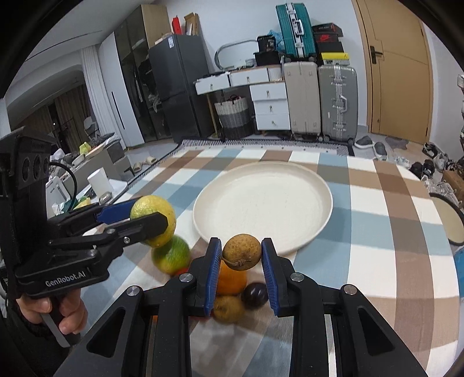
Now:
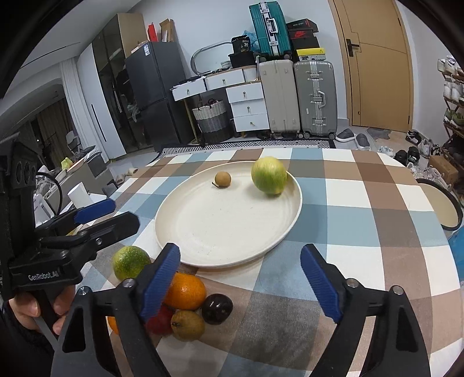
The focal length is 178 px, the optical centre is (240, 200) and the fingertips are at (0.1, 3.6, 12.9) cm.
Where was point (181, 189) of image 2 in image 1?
[217, 183]
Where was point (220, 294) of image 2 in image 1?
[260, 282]
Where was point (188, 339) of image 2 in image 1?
[227, 322]
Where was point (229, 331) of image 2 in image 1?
[266, 315]
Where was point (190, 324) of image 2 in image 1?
[232, 308]
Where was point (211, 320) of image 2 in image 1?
[251, 304]
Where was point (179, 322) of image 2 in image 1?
[224, 306]
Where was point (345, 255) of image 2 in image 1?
[365, 255]
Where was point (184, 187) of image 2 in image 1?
[220, 181]
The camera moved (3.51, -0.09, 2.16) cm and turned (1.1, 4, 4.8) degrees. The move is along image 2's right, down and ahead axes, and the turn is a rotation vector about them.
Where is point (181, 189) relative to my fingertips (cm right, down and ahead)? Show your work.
Match in image 1: (217, 183)
Lens distortion: too large to triangulate
Depth ≈ 29.8 cm
Right of the camera ≈ -10.4 cm
Down from the camera ≈ -1.9 cm
From the fingertips = (right, down, depth) − fingertips = (-10.4, -1.9, 29.8) − (0.1, 3.6, 12.9) = (-10.5, -5.5, 16.9) cm
Is that point where the fingertips would close? no
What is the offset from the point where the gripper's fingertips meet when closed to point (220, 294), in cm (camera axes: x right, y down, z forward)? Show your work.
Match in image 1: (260, 282)
Lens distortion: too large to triangulate
Depth ≈ 14.5 cm
Right of the camera ≈ -1.9 cm
Down from the camera ≈ 8.5 cm
From the fingertips = (right, down, depth) − fingertips = (-1.9, 8.5, 14.5) − (0.1, 3.6, 12.9) = (-2.0, 4.9, 1.6) cm
Is that point where the fingertips would close? no
